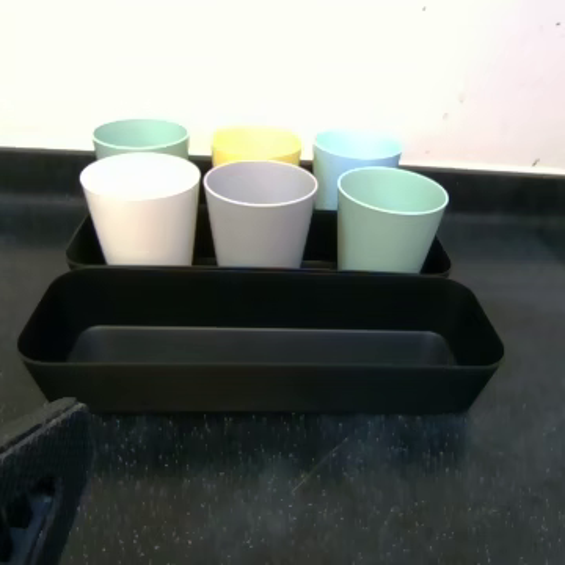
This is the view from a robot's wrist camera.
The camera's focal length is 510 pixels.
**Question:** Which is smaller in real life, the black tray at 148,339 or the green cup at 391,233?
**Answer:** the green cup

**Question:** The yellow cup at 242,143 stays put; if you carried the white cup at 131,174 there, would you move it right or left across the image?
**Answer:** right

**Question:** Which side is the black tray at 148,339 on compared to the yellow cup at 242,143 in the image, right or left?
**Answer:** left

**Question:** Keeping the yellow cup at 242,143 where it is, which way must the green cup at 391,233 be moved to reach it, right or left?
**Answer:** left

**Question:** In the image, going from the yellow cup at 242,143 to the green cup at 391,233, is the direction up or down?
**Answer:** down

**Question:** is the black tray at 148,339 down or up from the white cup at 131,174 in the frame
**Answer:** down

